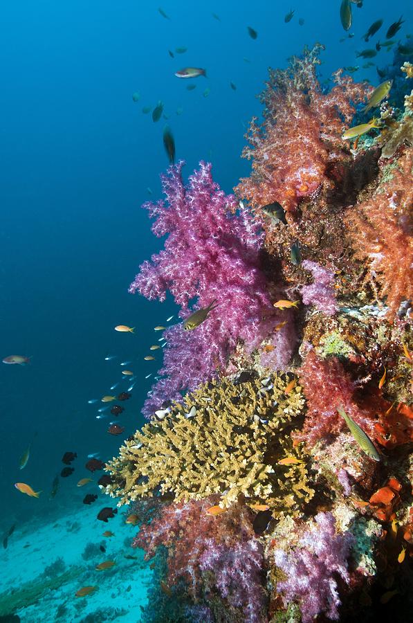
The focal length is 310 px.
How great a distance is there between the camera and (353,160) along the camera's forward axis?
3979 mm

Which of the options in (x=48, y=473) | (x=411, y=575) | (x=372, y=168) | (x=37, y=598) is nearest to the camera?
(x=411, y=575)

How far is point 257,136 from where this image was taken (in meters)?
4.67

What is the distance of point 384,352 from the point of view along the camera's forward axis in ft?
10.6

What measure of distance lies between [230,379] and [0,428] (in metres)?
28.9

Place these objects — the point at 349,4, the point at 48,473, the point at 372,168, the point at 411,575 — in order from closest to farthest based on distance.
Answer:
1. the point at 411,575
2. the point at 372,168
3. the point at 349,4
4. the point at 48,473

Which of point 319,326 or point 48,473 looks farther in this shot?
point 48,473

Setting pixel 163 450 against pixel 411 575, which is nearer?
pixel 411 575

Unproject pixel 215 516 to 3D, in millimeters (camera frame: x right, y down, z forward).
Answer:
(114, 2608, 3928)

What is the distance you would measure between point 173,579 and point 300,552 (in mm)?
2010

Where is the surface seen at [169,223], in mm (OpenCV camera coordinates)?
(-553, -1331, 4660)

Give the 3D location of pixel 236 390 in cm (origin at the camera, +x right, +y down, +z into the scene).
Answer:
(43, 112, 438)

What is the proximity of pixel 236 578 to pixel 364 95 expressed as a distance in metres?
6.13

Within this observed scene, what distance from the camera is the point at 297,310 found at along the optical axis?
4406 millimetres

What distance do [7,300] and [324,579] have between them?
52.0m

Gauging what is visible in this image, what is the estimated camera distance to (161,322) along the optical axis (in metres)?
47.7

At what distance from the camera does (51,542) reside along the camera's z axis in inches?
589

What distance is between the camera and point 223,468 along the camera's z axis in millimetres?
3420

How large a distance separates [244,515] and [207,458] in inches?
34.1

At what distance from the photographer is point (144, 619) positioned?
4953 millimetres

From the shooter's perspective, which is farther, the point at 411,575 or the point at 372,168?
the point at 372,168

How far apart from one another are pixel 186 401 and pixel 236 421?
40.5 inches

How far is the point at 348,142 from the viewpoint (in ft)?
13.3
